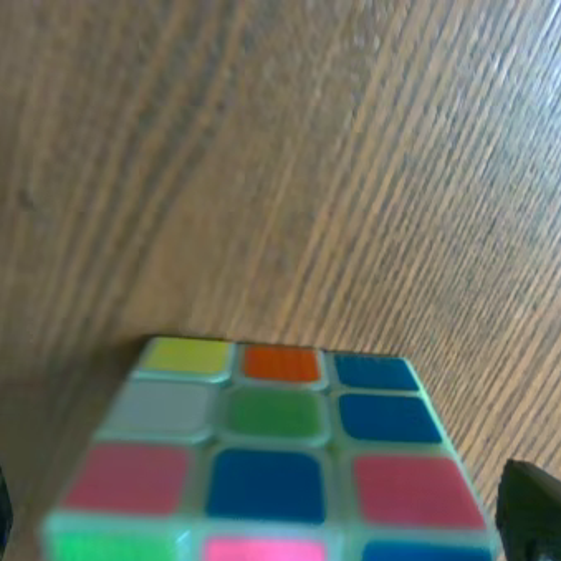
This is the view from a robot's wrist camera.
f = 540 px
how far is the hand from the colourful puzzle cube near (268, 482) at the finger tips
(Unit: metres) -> 0.025 metres.
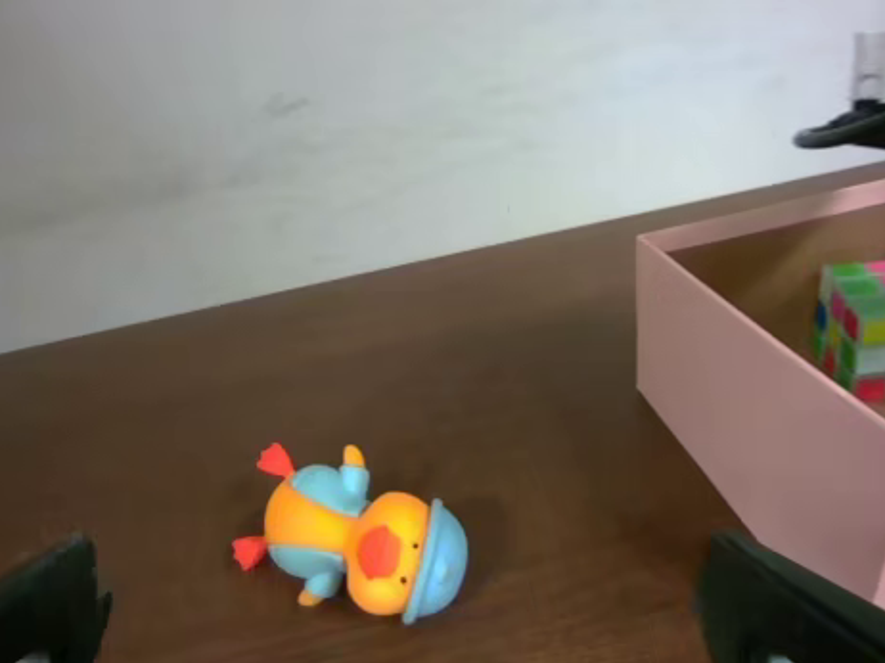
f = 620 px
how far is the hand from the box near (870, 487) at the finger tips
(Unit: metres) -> 0.189 metres.
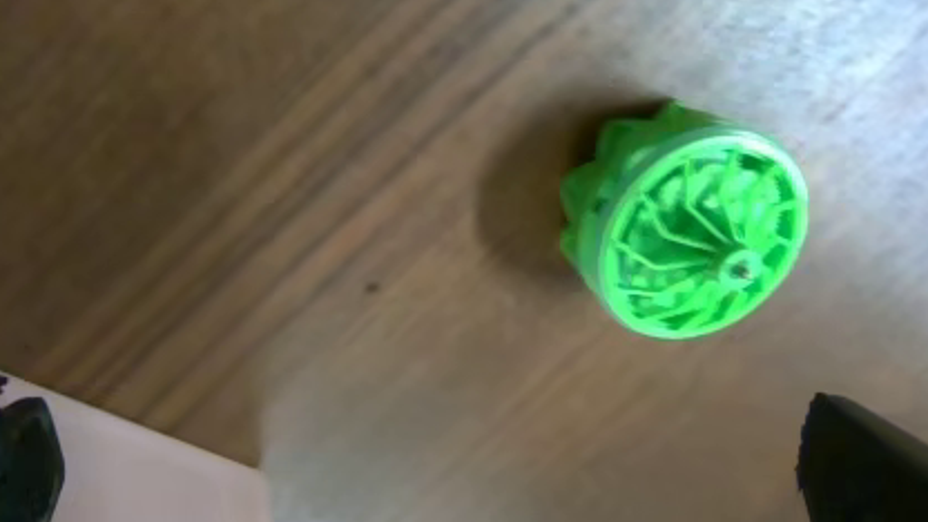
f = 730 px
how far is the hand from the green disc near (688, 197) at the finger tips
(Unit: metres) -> 0.088 metres.
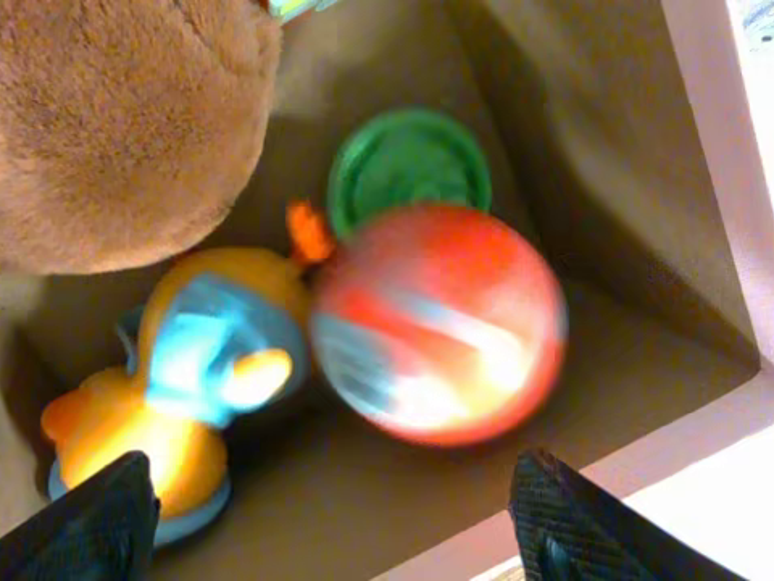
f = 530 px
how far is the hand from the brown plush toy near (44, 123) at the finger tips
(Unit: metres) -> 0.081 metres.
